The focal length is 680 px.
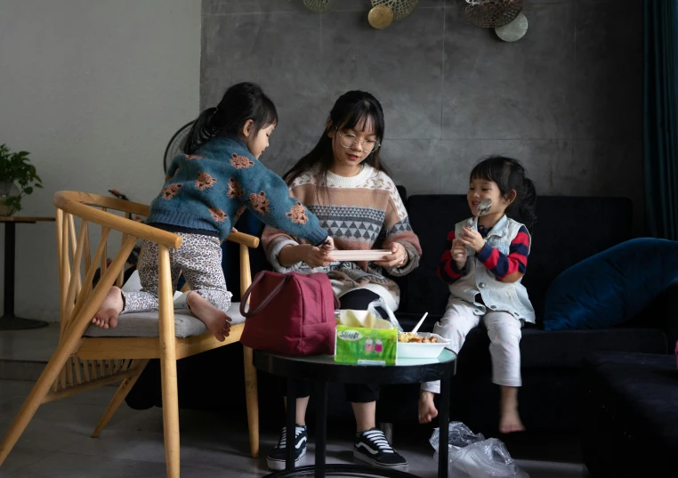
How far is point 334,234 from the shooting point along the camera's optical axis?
225 centimetres

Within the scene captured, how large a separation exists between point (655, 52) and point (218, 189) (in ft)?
6.19

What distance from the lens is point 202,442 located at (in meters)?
2.09

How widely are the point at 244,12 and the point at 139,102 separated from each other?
35.9 inches

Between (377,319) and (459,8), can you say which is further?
(459,8)

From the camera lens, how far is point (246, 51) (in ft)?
10.3

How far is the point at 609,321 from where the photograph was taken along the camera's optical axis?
2.05 meters

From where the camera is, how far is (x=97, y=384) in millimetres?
1800

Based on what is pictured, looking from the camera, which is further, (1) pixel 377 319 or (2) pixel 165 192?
(2) pixel 165 192

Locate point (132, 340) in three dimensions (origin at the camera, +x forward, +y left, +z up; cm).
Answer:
(157, 48, -23)

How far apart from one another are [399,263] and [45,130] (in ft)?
8.80

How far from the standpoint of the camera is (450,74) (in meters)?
2.98

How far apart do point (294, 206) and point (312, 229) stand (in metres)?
0.08

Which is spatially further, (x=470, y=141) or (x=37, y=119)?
(x=37, y=119)

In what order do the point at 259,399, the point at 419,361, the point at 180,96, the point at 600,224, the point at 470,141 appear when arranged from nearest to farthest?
the point at 419,361 → the point at 259,399 → the point at 600,224 → the point at 470,141 → the point at 180,96

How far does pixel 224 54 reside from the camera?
317cm

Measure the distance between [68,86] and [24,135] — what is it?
414mm

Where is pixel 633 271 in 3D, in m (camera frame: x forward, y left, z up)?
(2.04, -0.89, -0.10)

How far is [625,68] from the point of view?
286 centimetres

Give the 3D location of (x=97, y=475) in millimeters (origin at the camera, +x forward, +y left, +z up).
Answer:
(1761, 626, -613)

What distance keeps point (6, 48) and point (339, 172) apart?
265 centimetres

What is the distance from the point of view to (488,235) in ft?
7.19

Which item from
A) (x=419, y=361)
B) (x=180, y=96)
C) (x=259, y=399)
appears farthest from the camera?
(x=180, y=96)
